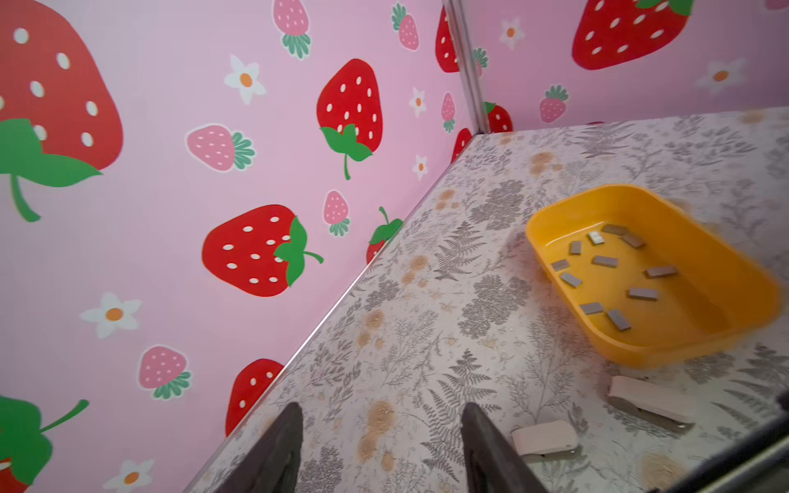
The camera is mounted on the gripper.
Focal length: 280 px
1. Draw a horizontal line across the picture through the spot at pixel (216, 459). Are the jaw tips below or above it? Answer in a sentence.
In the picture, the jaw tips are above the spot at pixel (216, 459).
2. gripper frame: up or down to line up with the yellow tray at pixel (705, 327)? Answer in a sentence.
In the tool frame, the vertical direction toward the yellow tray at pixel (705, 327) is down.
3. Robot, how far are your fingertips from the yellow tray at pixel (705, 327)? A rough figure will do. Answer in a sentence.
The fingertips are 431mm from the yellow tray at pixel (705, 327).
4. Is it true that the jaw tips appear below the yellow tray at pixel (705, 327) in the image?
Yes.
